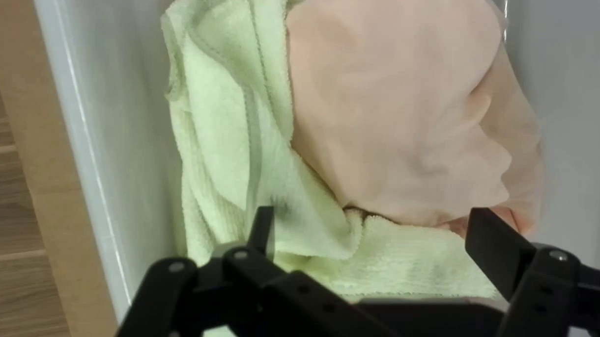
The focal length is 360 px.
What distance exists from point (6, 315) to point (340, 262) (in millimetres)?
657

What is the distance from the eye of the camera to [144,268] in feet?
0.58

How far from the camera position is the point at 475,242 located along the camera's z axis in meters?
0.15

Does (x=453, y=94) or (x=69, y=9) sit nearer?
(x=69, y=9)

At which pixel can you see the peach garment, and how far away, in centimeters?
[396, 105], 18.6 centimeters

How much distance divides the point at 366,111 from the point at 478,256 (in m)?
0.09

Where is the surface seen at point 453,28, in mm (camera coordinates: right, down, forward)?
(79, -72, 186)

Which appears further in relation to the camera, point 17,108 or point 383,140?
point 17,108

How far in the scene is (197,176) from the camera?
0.611 ft

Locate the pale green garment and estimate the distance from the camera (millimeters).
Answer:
(216, 139), 177 millimeters

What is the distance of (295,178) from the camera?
6.92 inches

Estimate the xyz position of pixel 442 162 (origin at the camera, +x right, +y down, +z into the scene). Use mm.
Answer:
(78, -3, 196)

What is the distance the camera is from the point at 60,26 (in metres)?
0.14

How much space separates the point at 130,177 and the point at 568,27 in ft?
0.81

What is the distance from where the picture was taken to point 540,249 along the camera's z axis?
0.394 feet

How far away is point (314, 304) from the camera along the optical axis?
85 millimetres

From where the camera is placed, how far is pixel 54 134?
0.25 m

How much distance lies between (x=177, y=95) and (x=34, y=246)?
53.1cm
